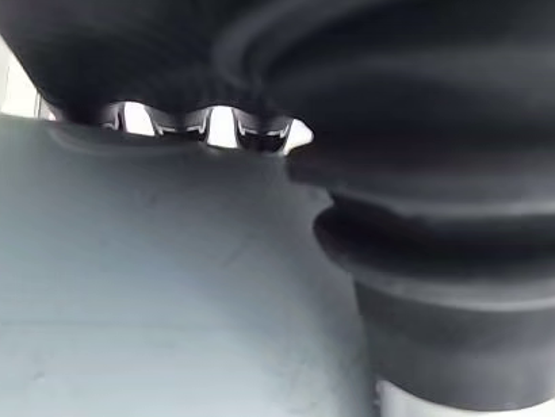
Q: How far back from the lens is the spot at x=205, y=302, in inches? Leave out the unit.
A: 2.9
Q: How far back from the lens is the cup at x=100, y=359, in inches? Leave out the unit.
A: 2.6
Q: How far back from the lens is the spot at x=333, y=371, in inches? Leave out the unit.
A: 3.0
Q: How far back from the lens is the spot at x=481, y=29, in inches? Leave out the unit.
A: 1.9
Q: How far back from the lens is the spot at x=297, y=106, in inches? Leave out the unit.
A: 2.5
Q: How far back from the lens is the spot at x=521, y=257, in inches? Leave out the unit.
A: 2.1
